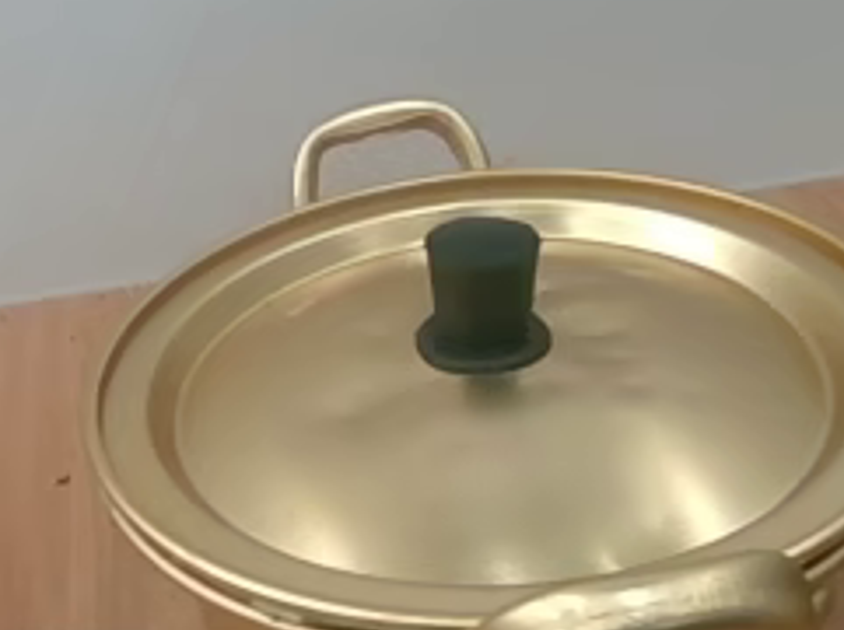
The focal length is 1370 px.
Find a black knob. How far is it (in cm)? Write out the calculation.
Position in the image: (485, 330)
Endpoints: (483, 218), (483, 372)
Apparent size = 372 − 218 = 154 px
Physical size ≈ 3.1 cm
Depth = focal length × physical size / apparent size = 1370 × 3.1 / 154 = 27.6 cm
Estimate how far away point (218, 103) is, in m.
0.466
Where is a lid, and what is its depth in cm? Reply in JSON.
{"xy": [432, 400], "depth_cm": 27.3}
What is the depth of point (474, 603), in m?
0.220
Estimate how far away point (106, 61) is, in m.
0.455
